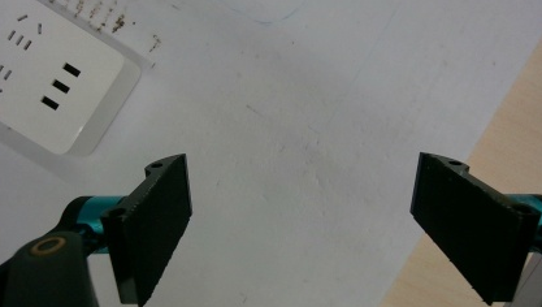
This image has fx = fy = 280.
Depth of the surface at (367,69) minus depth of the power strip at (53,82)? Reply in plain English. The depth of the surface at (367,69) exceeds that of the power strip at (53,82) by 4 cm.
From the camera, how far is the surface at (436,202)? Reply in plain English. The depth of the surface at (436,202) is 9 cm.
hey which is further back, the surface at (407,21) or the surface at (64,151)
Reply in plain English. Checking the surface at (407,21) against the surface at (64,151), the farther from the camera turns out to be the surface at (407,21).
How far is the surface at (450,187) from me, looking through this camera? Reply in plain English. Looking through the camera, the surface at (450,187) is about 8 cm away.
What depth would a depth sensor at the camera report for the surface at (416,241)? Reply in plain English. The z-distance from the camera to the surface at (416,241) is 24 cm.
